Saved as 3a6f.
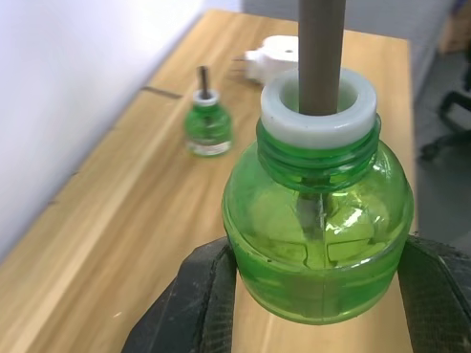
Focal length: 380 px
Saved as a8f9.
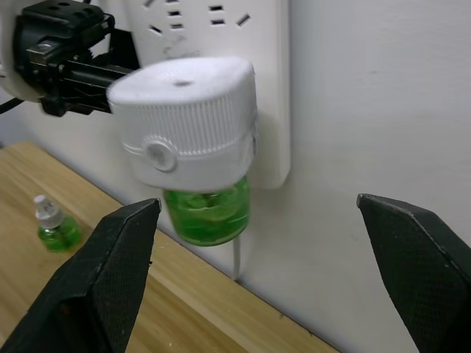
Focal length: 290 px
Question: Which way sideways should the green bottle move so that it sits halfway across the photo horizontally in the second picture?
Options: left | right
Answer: right

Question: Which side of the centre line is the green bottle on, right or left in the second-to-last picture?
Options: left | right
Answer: right

